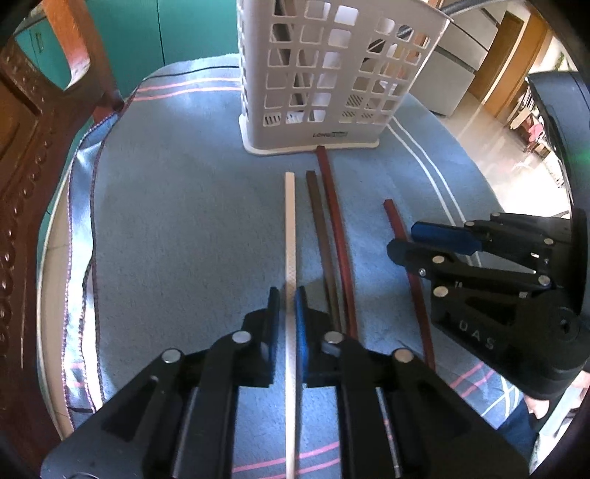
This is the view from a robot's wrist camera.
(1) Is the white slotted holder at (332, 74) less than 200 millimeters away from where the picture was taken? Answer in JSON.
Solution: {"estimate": true}
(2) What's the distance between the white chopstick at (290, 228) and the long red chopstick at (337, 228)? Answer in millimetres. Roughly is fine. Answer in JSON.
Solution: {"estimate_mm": 33}
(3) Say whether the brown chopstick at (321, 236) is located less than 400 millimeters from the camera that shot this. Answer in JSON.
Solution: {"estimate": true}
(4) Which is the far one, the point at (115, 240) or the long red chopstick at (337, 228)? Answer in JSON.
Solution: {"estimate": "long red chopstick at (337, 228)"}
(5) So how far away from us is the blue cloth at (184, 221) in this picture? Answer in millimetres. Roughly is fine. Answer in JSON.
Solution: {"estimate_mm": 138}
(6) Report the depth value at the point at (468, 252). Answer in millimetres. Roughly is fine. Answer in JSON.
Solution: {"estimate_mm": 113}
